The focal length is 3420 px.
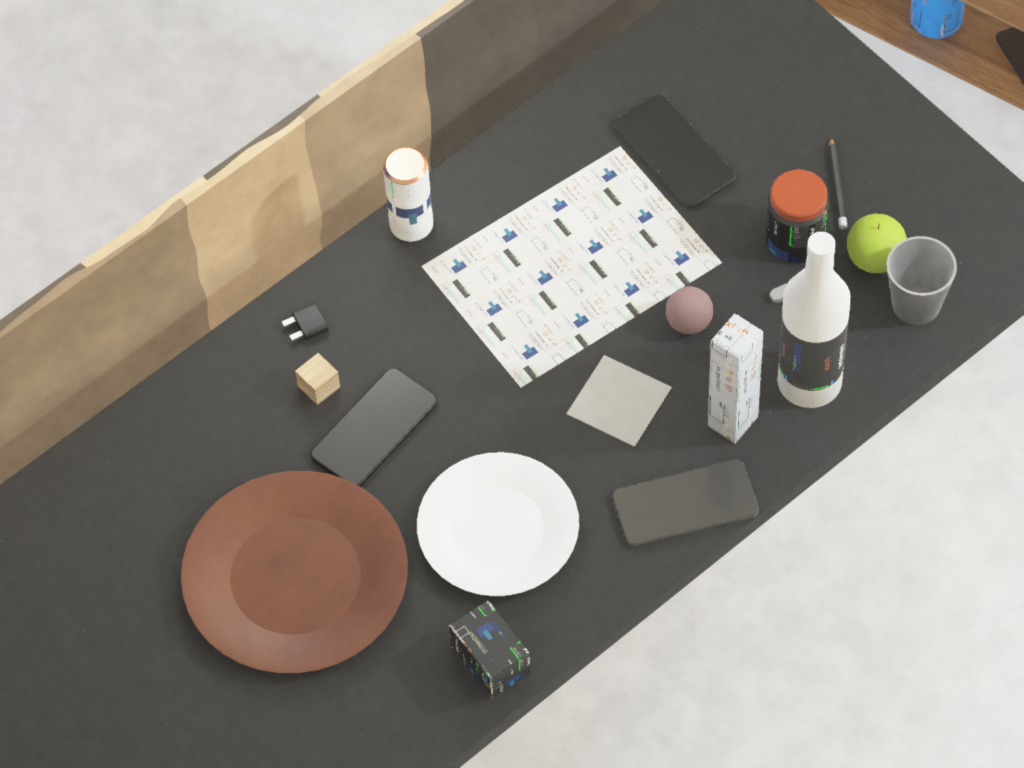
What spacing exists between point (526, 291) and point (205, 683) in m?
0.631

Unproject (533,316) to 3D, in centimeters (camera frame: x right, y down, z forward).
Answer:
(2.6, -8.1, 411.3)

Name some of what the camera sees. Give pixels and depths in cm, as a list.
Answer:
- cup (919, 278): 410.5 cm
- can (408, 194): 407.7 cm

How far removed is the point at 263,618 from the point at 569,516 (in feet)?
1.219

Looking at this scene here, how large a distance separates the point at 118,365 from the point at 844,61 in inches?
38.58

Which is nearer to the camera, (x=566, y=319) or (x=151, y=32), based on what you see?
(x=566, y=319)

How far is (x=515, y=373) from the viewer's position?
4074 mm

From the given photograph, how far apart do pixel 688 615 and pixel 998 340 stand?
64.5 cm

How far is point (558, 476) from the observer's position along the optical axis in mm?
3983

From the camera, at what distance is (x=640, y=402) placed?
4.046 metres

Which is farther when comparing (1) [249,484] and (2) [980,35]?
(2) [980,35]

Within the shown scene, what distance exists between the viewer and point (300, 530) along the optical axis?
3.972 metres

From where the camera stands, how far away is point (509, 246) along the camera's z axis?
416.4 centimetres

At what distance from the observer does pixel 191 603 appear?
12.842 feet

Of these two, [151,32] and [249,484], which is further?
[151,32]

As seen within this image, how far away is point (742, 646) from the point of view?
4811mm

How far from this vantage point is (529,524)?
156.16 inches

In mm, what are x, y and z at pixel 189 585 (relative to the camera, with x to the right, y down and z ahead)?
(-370, 231, 3927)
